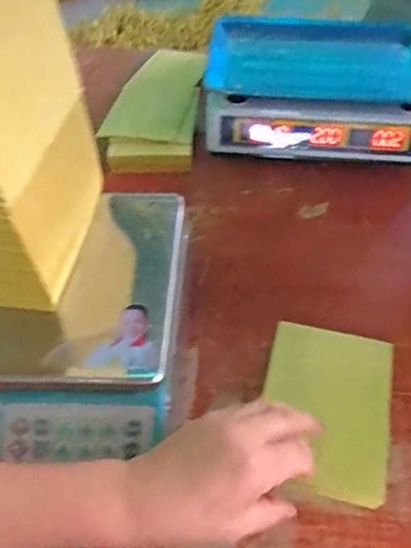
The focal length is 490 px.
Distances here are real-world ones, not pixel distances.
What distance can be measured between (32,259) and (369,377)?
310 millimetres

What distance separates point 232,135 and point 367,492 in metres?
0.487

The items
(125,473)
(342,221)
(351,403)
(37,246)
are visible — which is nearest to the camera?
(125,473)

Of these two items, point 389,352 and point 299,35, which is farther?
point 299,35

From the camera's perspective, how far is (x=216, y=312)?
1.802 ft

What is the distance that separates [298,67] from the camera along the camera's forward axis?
2.319ft

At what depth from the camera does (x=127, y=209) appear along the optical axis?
20.69 inches

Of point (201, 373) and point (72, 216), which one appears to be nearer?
point (72, 216)

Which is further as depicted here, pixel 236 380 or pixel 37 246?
pixel 236 380

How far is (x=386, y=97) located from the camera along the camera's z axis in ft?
2.214

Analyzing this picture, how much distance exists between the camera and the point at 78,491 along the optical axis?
303 millimetres

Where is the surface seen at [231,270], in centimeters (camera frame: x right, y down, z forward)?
(3.1, -0.3, 58.8)

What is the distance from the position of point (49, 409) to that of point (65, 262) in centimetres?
12.8

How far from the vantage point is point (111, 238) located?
20.40 inches

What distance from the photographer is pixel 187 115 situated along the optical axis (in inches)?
29.28

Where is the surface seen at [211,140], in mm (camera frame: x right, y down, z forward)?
(9, -188, 706)

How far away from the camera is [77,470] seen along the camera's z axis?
1.035ft

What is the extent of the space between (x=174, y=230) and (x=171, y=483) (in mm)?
261

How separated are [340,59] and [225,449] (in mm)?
607

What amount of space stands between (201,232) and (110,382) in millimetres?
295

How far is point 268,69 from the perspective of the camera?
0.710 m

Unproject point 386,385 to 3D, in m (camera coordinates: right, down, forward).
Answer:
(0.165, 0.102, 0.440)

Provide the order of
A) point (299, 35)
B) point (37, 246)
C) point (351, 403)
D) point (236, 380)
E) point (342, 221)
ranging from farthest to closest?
point (299, 35) → point (342, 221) → point (236, 380) → point (351, 403) → point (37, 246)
